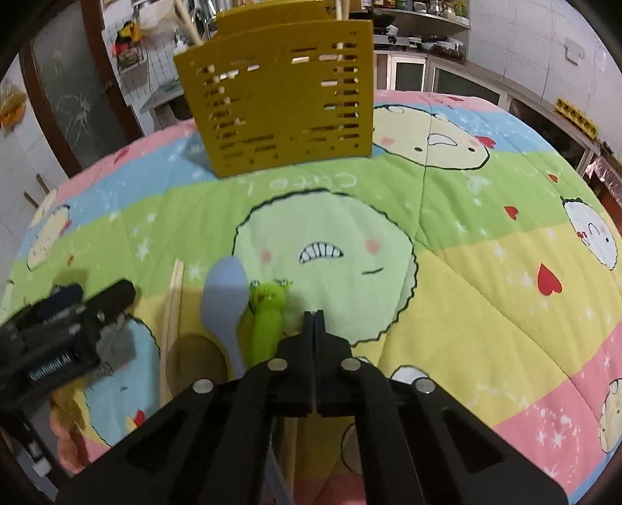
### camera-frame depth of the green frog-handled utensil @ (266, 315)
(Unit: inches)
4.6 in.

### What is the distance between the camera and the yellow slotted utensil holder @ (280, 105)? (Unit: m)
0.162 m.

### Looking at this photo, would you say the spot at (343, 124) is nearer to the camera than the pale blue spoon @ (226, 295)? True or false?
False.

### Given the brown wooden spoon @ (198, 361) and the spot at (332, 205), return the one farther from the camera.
The spot at (332, 205).

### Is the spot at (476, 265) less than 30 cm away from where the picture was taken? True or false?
True.

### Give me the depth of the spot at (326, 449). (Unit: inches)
3.3 in.

